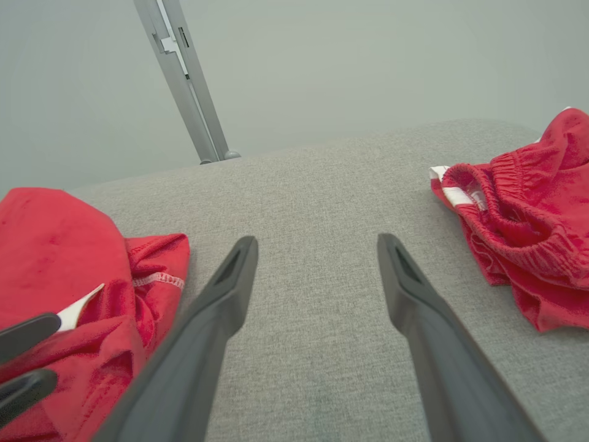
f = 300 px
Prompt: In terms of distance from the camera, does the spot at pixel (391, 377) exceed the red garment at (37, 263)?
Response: no

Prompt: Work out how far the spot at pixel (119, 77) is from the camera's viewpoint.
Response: 60.5 cm

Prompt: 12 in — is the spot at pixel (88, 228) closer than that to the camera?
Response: yes

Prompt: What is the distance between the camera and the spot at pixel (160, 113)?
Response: 65.2 cm

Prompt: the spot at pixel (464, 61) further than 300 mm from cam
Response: yes

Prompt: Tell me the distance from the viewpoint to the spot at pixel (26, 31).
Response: 54.5 cm

